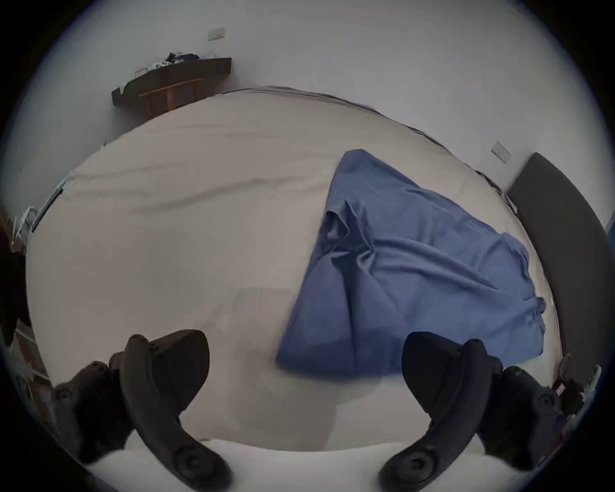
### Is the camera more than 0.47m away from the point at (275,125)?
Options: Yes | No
No

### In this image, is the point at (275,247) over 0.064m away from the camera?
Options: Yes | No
Yes

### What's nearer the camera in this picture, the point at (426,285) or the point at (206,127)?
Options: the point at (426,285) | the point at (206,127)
the point at (426,285)

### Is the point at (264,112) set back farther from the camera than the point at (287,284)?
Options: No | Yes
Yes

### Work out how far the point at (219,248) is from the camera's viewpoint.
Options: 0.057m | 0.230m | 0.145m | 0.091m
0.145m

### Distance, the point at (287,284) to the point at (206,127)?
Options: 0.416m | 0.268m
0.416m

